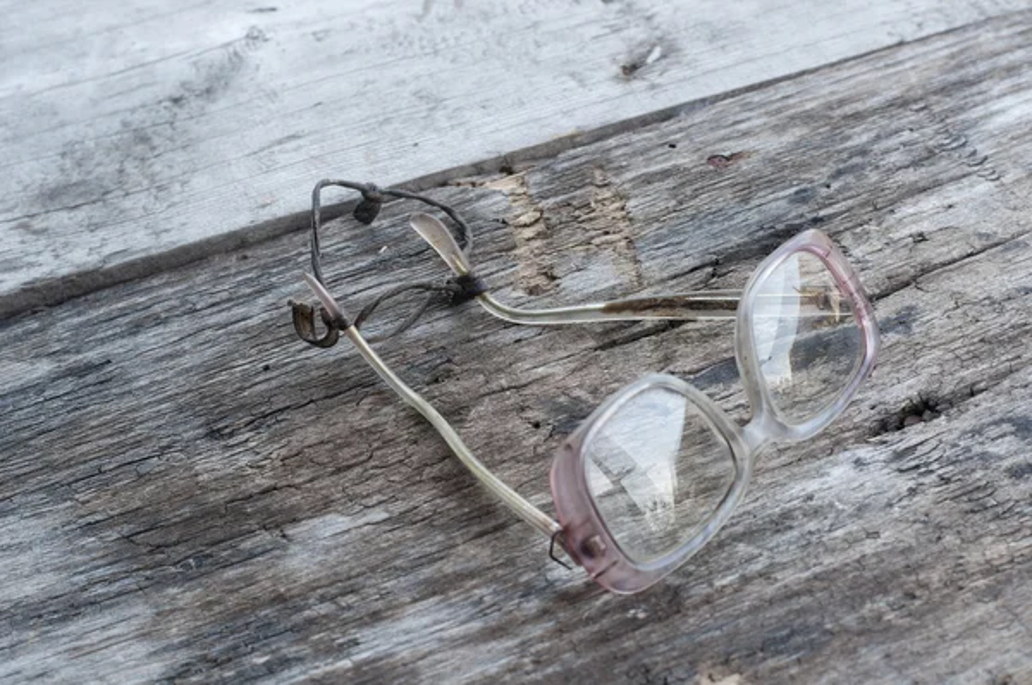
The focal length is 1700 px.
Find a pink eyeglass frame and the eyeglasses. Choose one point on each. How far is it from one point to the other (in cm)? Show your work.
Pink eyeglass frame: at (570, 455), depth ~ 50.2 cm
Eyeglasses: at (652, 419), depth ~ 53.2 cm
Offset in the image plane ~ 2.8 cm
Depth offset = 53.2 - 50.2 = 3.0 cm
Distance = sqrt(offset in the image plane**2 + depth offset**2) = sqrt(2.8**2 + 3.0**2) = 4.1 cm
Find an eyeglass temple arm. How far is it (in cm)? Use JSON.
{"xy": [582, 312], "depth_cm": 59.2}
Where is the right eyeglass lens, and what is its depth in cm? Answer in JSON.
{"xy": [657, 472], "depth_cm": 54.1}
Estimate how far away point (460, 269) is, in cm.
60.5
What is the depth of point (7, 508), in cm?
55.5
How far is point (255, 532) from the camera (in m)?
0.544
